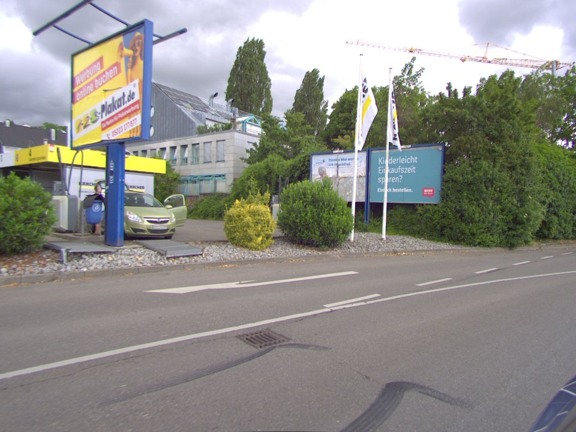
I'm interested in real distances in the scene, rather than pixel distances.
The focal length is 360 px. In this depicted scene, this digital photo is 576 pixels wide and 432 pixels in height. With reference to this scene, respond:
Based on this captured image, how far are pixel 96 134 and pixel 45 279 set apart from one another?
4349mm

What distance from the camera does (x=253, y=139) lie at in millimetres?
33292

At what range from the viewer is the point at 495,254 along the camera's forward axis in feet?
43.6

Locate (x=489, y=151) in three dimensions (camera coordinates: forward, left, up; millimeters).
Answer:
(15605, -8740, 2694)

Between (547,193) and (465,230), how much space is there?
5.53 metres

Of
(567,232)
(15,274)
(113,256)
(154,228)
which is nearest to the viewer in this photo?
(15,274)

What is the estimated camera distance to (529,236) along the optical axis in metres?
17.0

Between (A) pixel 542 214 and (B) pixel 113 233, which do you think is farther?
(A) pixel 542 214

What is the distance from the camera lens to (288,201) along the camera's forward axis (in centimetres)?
1227

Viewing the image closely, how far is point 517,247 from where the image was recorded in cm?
1627

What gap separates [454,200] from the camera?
52.6 feet

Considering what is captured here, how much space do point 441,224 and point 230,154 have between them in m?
20.1

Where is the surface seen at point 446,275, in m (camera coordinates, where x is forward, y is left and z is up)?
(8.90, -3.91, -1.42)

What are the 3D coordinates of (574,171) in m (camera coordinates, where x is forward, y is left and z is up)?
(18.96, -15.07, 2.29)

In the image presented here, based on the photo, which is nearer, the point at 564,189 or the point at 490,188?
the point at 490,188

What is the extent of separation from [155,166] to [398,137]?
14.3 meters

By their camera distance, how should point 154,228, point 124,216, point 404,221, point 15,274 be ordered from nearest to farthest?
point 15,274, point 124,216, point 154,228, point 404,221

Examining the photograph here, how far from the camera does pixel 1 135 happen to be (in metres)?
55.0

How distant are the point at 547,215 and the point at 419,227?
6680 mm

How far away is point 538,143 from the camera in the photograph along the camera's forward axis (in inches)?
696

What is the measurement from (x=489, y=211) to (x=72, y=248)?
15.3 m

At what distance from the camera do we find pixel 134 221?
10.2 m

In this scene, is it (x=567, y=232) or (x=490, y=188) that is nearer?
(x=490, y=188)
